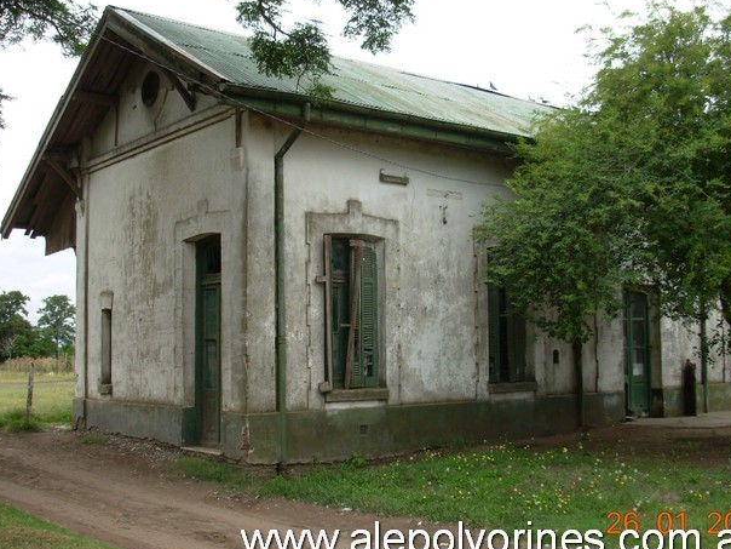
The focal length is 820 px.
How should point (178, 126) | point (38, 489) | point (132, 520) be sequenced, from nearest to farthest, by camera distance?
point (132, 520), point (38, 489), point (178, 126)

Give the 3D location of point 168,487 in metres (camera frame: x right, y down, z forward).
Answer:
(-2.48, 2.69, 10.33)

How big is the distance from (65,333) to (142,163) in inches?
2195

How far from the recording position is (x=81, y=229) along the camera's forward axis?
49.7ft

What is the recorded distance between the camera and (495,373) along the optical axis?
13.5 metres

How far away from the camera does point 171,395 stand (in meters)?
12.2

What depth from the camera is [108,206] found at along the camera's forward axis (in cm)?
1427

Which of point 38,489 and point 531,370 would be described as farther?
point 531,370

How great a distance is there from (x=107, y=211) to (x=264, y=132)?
15.7 ft

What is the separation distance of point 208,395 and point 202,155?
11.4 feet

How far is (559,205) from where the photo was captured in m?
10.5

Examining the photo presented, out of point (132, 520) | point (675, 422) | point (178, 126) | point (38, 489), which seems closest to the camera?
point (132, 520)

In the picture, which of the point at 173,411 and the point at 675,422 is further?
the point at 675,422

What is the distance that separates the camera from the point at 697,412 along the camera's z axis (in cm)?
1716

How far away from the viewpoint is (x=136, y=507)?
9327 mm

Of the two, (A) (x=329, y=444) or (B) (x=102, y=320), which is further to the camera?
(B) (x=102, y=320)

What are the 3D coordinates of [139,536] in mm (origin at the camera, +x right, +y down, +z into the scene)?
(-2215, 2564, 8038)

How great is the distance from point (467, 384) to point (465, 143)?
3.75m

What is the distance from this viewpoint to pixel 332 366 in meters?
11.2

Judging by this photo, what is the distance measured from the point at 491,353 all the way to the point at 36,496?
713cm

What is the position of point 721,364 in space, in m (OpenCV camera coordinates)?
(7.99, 2.01, 18.37)

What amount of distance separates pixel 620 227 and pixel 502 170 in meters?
3.62

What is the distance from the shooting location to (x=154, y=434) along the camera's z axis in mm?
12449
